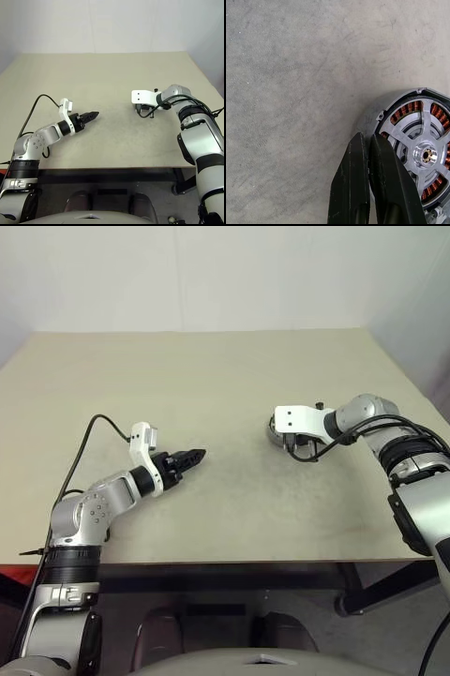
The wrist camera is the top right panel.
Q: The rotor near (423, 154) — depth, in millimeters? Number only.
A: 109
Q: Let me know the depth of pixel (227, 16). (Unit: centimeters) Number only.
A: 9.5
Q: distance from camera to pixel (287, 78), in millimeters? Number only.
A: 109
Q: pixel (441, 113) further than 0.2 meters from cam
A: no
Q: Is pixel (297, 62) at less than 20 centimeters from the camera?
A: yes
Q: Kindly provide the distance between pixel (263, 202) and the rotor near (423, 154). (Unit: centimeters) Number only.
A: 9.9
